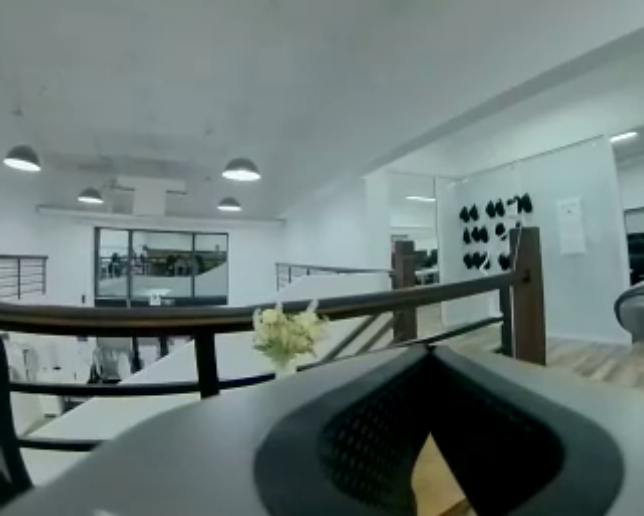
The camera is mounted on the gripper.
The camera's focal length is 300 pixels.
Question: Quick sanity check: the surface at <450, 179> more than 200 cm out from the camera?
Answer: Yep

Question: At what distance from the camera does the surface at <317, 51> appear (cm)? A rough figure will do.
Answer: Around 287 cm.

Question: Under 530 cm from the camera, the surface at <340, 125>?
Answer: Yep

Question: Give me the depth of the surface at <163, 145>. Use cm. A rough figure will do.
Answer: 505 cm.

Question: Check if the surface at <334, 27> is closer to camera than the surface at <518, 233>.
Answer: Nope

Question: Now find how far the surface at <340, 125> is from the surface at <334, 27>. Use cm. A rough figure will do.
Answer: 119 cm or so.

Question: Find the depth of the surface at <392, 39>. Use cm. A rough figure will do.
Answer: Somewhere near 250 cm.

